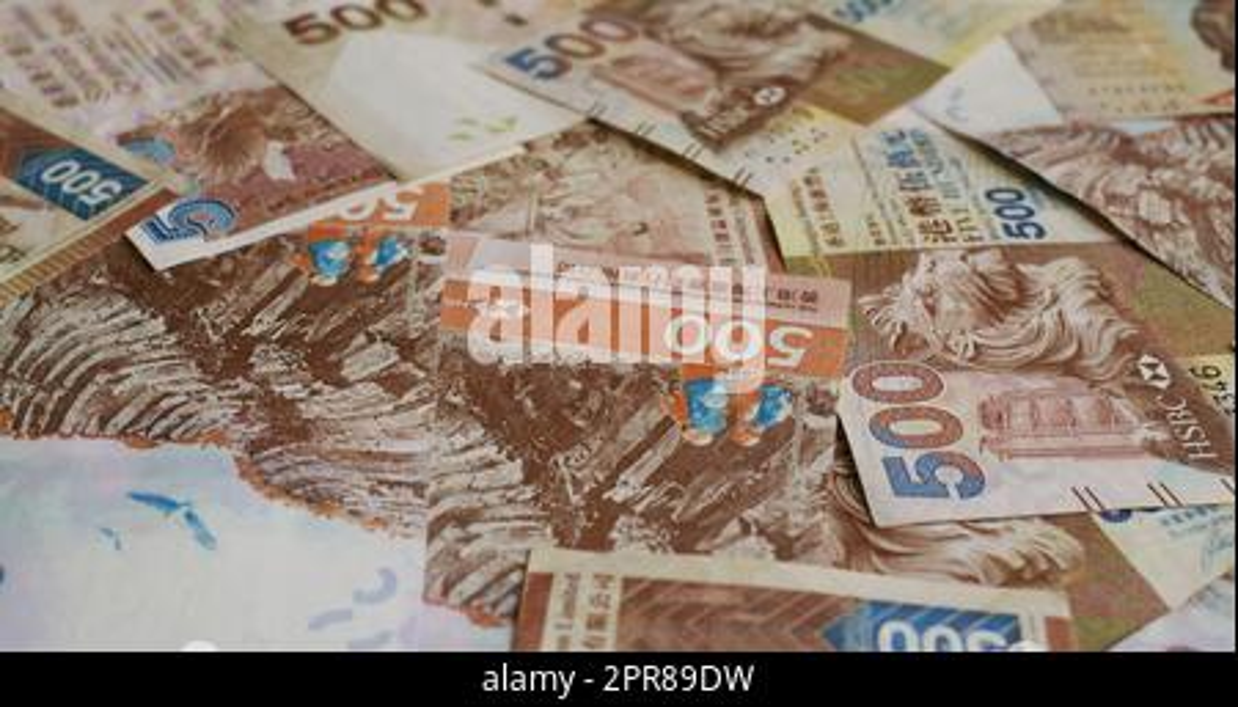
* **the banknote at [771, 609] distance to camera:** 12.5 in
